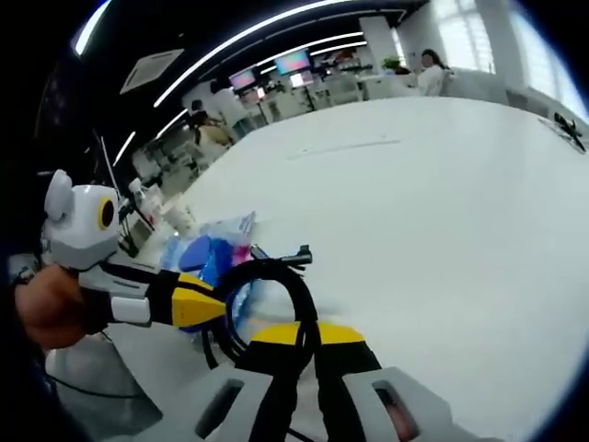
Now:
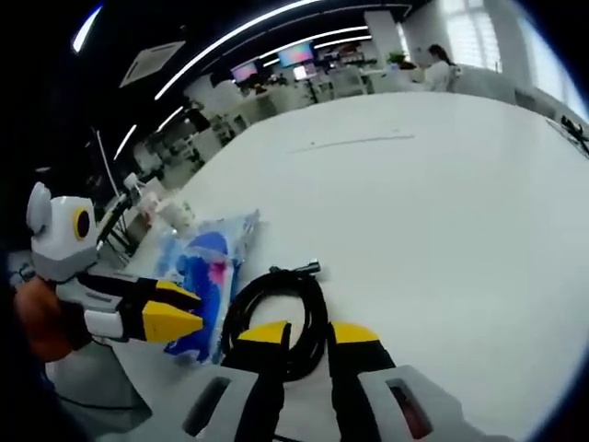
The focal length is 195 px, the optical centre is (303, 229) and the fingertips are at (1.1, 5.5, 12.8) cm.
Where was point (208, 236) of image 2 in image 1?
[207, 237]
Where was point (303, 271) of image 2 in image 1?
[292, 261]
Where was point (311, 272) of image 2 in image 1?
[301, 263]
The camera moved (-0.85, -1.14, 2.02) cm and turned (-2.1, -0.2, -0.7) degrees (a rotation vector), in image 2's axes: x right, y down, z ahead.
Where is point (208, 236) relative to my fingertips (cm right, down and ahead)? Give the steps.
In image 1: (207, 237)
Lens distortion: small
Corrected for the turn = (207, 237) rotated by (2.1, 0.2, 0.7) degrees = (208, 229)
Shift in y = 229 - 236 = -7 px, too small to triangulate
Depth by eye ≈ 29.3 cm
Right of the camera ≈ -15.7 cm
Down from the camera ≈ 1.1 cm
Offset = (right, down, depth) - fingertips = (-15.7, 1.1, 29.3) - (1.1, 5.5, 12.8) = (-16.8, -4.4, 16.5) cm
Between the fingers? no
